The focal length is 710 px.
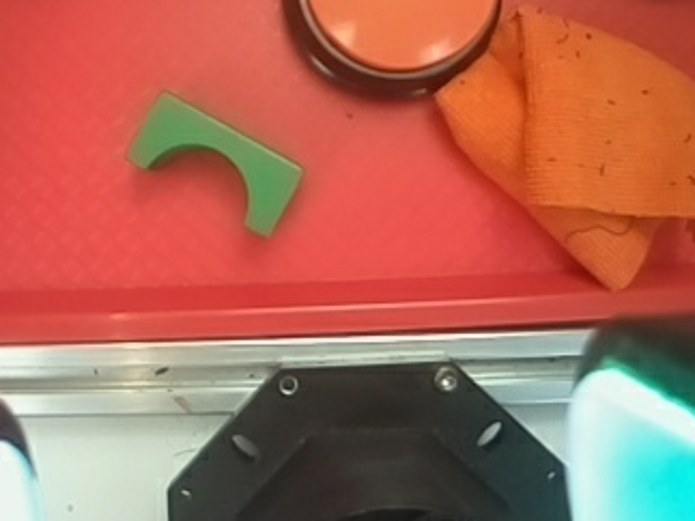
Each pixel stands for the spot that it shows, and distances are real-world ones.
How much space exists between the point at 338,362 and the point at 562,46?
0.148m

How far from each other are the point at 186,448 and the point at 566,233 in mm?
172

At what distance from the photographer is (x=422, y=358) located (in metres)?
0.285

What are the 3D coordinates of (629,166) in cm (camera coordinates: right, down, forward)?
(10.5, -3.4, 26.6)

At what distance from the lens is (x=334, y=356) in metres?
0.285

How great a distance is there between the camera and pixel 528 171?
0.269 meters

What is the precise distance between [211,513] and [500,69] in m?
0.204

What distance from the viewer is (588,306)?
0.284 metres

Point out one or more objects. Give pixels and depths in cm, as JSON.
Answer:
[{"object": "arch block", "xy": [227, 141], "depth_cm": 25.4}]

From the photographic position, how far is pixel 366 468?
0.789 feet

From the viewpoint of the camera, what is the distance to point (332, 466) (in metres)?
0.249

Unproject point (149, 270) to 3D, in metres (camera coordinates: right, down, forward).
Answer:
(-0.079, 0.004, 0.283)

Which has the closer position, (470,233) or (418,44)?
(418,44)

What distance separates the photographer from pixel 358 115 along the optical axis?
0.281 meters

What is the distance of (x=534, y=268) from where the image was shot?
0.292m

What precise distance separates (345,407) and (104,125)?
0.479 feet
